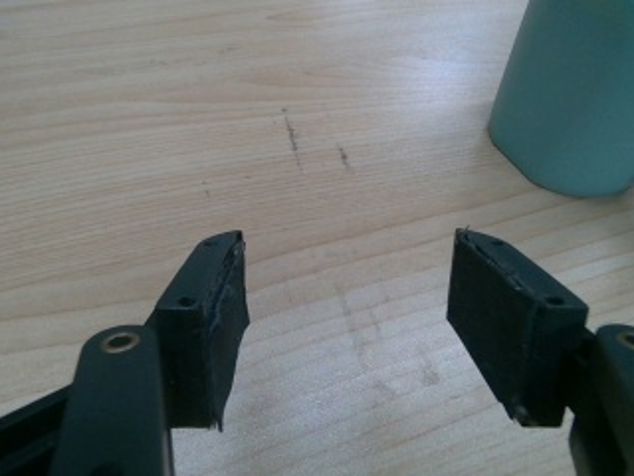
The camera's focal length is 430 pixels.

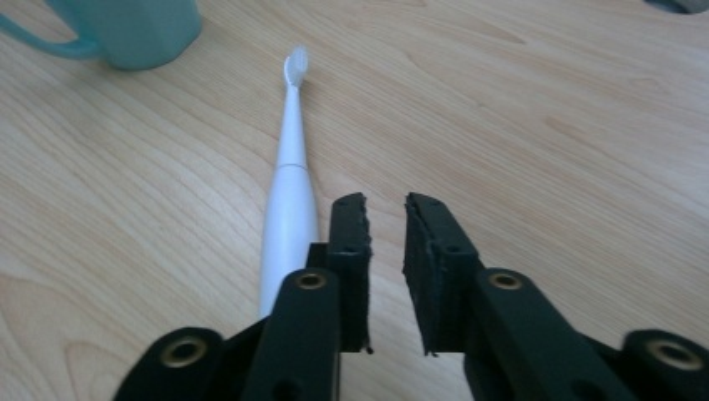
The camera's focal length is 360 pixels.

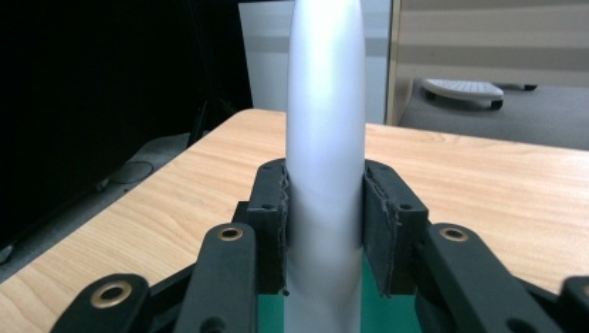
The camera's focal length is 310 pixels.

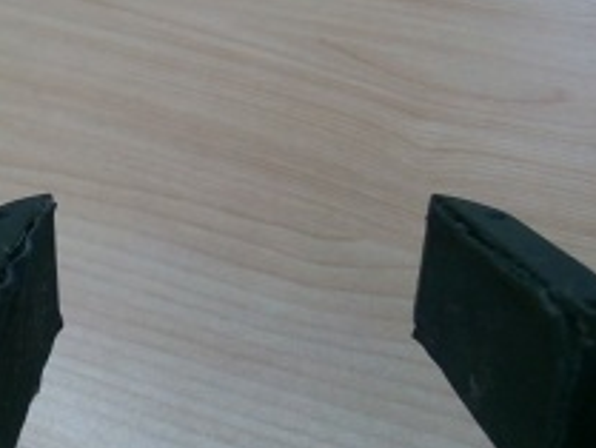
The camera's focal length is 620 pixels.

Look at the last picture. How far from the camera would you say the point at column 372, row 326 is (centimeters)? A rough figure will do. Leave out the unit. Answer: 20
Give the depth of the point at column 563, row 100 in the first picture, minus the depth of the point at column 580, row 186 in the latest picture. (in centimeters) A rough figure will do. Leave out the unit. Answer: -7
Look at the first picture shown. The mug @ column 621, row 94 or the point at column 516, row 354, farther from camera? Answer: mug @ column 621, row 94
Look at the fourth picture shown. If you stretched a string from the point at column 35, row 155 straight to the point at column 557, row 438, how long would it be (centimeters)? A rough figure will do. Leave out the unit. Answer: 19
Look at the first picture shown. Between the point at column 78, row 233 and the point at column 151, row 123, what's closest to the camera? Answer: point at column 78, row 233
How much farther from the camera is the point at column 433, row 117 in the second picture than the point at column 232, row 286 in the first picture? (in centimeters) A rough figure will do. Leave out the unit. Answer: 11
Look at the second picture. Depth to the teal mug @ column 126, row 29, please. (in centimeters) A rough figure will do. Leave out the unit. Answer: 21
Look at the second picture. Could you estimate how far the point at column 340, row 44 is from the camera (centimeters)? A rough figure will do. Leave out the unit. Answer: 24
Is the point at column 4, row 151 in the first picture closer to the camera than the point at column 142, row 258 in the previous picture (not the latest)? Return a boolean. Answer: true
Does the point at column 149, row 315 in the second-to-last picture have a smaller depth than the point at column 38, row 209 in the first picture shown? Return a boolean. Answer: true
